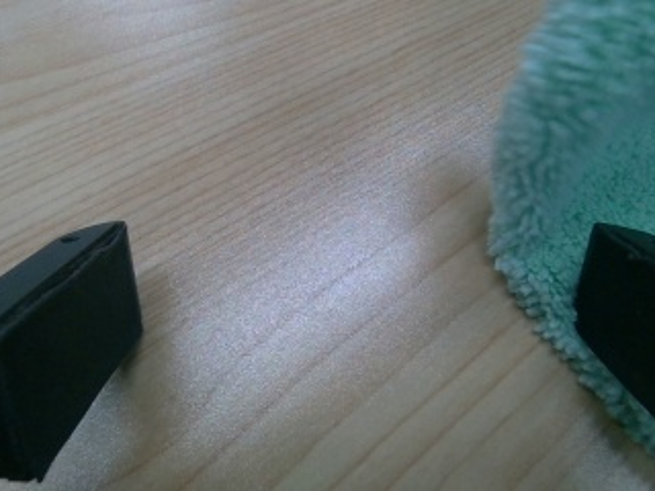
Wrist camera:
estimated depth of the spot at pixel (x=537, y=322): 0.092 m
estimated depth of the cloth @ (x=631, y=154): 0.097 m
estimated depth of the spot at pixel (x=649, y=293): 0.070 m
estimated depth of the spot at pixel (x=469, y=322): 0.097 m
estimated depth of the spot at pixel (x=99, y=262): 0.072 m
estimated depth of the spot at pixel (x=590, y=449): 0.088 m
